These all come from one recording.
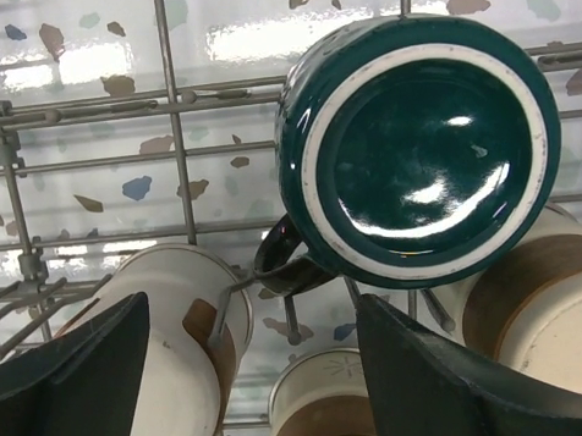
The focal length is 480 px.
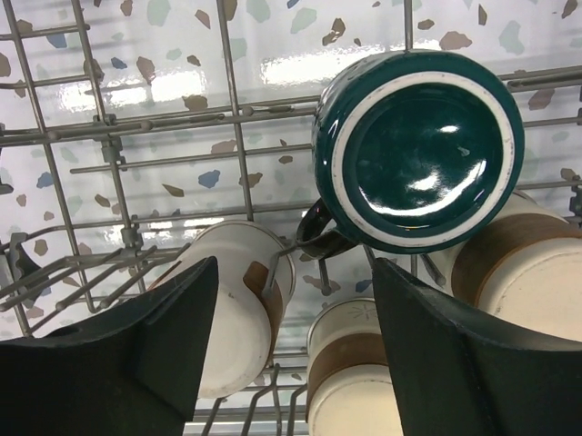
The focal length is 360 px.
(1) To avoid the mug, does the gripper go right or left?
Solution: left
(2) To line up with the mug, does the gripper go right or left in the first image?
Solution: right
